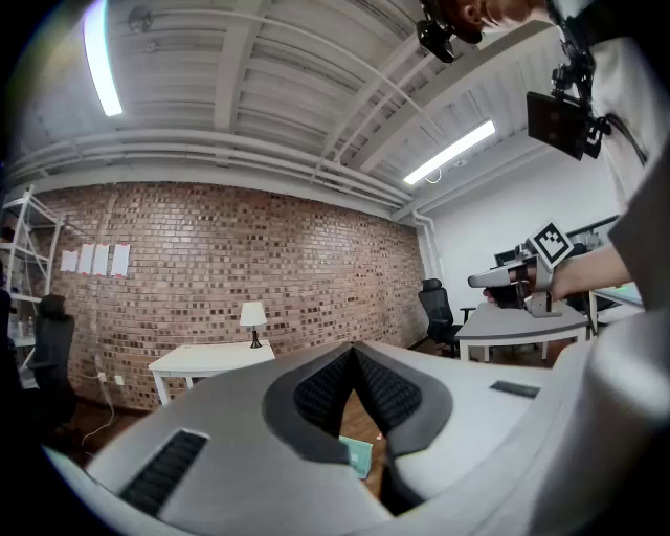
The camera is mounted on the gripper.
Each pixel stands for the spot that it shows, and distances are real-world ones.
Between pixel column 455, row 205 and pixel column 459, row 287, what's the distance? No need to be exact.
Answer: 1.4 meters
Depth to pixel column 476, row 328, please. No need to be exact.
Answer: 0.8 meters
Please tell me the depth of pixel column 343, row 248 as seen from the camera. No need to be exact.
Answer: 2.0 meters
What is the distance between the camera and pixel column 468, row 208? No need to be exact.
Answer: 2.1 meters
